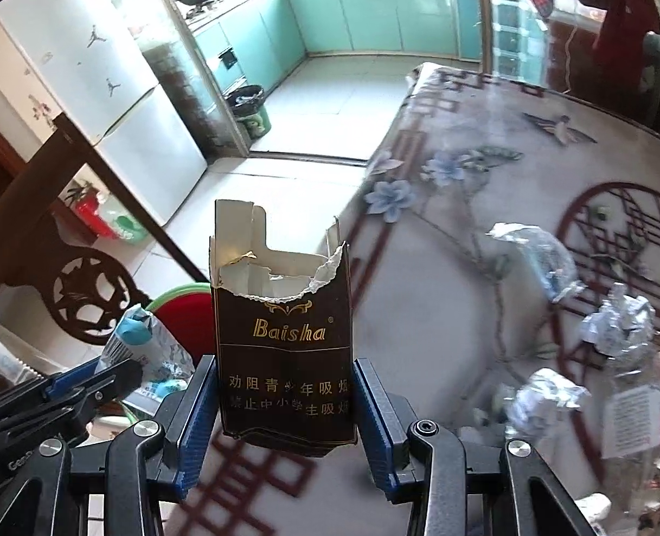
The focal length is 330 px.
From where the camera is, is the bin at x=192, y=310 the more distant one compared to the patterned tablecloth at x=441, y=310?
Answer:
yes
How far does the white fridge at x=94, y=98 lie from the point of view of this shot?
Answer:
1.012m
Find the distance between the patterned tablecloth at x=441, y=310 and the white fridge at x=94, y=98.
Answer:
1.502m
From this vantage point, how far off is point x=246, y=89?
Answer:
1.761m
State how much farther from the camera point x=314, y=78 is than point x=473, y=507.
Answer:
2.002m
